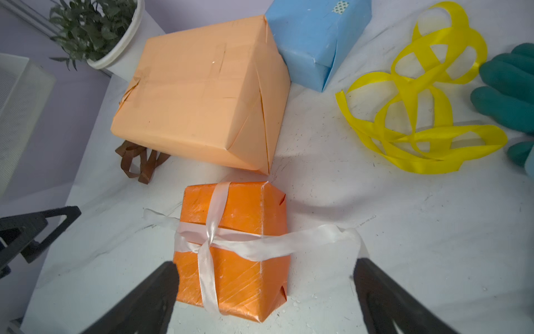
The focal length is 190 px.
- gripper aim correction toward the small light blue box at pixel (316, 28): 7.0 centimeters right and 12.8 centimeters up.
- the bright yellow ribbon at pixel (444, 159) L-R distance from jaws: 20.2 centimeters right.
- end effector tip to the white ribbon at pixel (195, 237) distance: 16.8 centimeters.
- the small bright orange gift box at pixel (251, 284) up/down from approach axis (gripper frame): 10.3 centimeters down.
- the small bright orange gift box at pixel (251, 284) lateral displacement from the gripper axis: 1.4 centimeters left.
